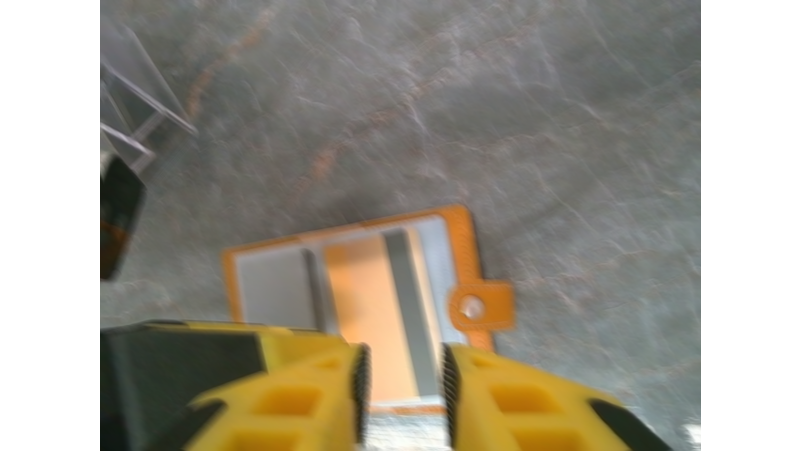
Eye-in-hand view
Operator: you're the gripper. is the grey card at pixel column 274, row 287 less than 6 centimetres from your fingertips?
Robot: No.
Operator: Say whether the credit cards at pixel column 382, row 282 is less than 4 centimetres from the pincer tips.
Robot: No.
